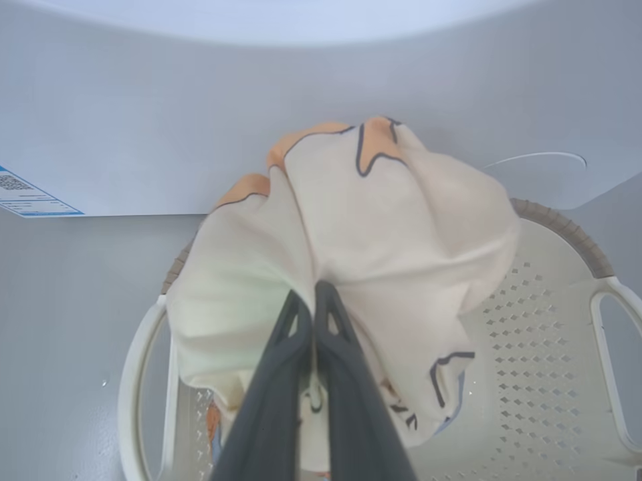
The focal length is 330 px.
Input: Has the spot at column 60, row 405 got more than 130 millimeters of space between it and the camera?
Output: yes
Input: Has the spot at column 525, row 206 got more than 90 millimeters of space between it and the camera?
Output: yes
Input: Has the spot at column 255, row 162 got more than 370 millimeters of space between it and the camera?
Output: no
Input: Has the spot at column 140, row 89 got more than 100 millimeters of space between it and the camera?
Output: yes
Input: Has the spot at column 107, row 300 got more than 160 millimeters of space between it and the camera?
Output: yes
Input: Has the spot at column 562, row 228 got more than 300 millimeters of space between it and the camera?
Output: no
